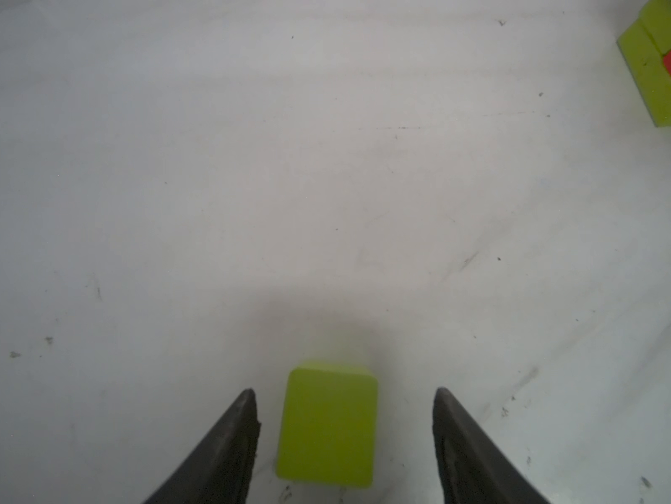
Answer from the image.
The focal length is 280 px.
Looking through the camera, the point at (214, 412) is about 12 centimetres away.
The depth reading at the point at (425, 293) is 13 centimetres.
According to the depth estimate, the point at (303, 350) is 12 centimetres from the camera.
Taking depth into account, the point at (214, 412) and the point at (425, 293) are 10 centimetres apart.
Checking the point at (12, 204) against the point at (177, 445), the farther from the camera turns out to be the point at (12, 204).
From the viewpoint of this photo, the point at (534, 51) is 16 centimetres away.
